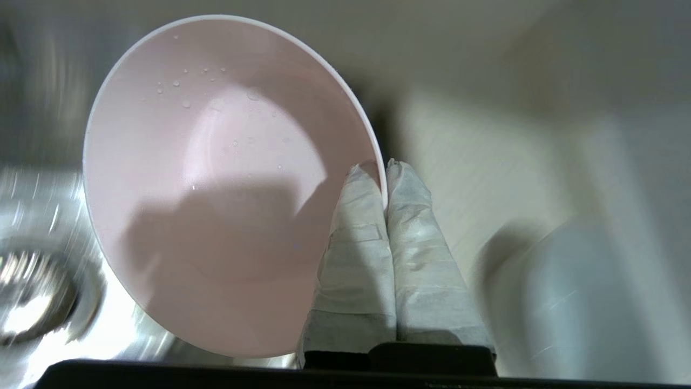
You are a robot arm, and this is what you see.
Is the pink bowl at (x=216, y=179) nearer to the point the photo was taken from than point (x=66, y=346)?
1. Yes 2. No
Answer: 1
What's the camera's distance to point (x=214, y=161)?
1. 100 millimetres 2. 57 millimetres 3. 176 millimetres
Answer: 3
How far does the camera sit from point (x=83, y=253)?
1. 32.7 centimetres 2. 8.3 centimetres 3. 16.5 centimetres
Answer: 1
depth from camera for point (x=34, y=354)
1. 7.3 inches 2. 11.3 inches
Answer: 2
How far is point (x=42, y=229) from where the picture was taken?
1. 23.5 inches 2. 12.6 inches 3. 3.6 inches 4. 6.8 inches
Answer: 2
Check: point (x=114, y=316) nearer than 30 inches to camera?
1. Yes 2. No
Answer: 1
